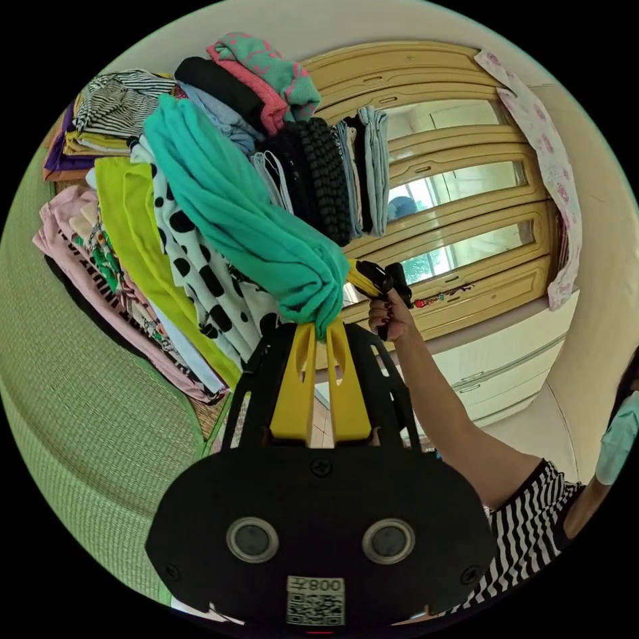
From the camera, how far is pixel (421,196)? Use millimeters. 738 mm
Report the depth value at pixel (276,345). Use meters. 0.099 m
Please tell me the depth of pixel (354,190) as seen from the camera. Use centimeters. 41.9 cm
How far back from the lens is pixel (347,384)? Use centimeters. 7.9 cm
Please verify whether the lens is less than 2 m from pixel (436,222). yes
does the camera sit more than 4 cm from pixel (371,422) yes
